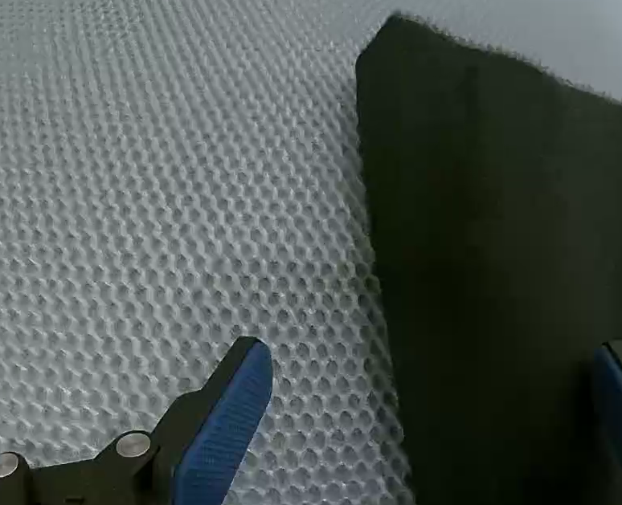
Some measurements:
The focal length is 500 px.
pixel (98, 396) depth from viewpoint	0.132 metres
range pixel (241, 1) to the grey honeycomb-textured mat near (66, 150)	0.109 metres
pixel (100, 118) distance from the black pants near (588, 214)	0.174 metres
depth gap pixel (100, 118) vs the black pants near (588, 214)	0.029 metres
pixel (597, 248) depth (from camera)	0.134 metres
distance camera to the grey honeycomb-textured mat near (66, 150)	0.160 metres
